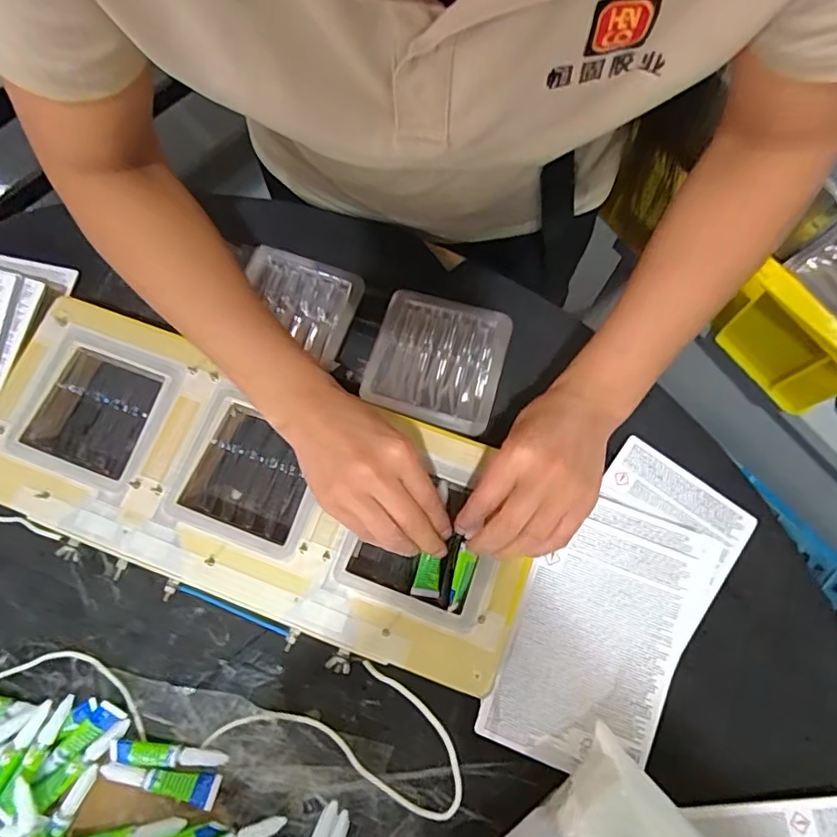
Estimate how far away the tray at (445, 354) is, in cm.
47.1
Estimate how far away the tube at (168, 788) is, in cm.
39.3
